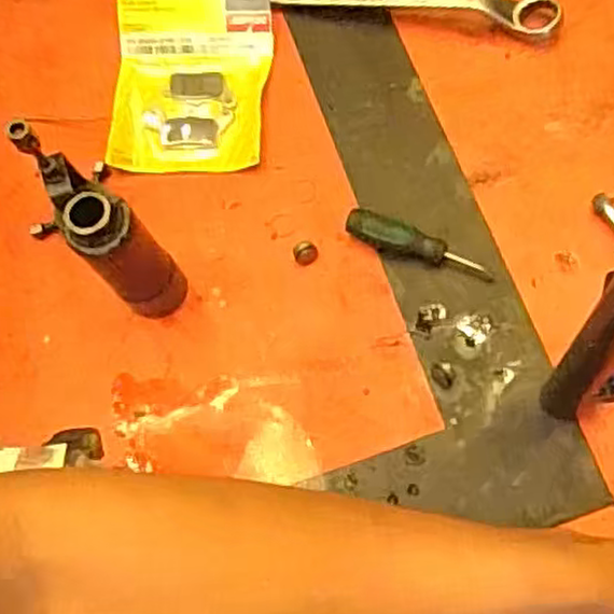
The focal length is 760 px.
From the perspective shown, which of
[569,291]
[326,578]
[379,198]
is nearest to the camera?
[326,578]

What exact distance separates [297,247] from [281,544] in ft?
1.370

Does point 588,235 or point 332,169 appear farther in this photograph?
point 332,169

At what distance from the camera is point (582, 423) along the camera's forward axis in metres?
0.604

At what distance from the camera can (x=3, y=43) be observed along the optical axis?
2.799 ft

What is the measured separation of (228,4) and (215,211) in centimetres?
21.8

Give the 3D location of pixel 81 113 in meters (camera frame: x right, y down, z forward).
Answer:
(-0.219, -0.191, 0.798)

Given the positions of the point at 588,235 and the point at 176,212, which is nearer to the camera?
the point at 588,235

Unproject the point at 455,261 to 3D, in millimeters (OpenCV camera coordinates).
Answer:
(132, -40, 661)

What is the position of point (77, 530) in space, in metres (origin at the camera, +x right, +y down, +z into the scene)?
(-0.079, 0.079, 0.279)

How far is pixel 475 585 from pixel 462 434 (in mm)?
312

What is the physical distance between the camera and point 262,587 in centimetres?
28.7

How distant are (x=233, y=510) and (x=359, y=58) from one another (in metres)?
0.568

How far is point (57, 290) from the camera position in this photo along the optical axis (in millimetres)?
725

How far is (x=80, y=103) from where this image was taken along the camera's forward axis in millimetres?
800

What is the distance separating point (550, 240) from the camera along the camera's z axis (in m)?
0.660

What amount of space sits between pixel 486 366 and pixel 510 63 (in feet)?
0.998

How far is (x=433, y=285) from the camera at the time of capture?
662 mm

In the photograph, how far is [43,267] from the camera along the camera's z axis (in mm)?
733

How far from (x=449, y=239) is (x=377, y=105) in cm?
15.9

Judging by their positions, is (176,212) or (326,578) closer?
(326,578)

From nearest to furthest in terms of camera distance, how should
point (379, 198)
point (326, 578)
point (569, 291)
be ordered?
point (326, 578), point (569, 291), point (379, 198)

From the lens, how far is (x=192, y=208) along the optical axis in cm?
73.5
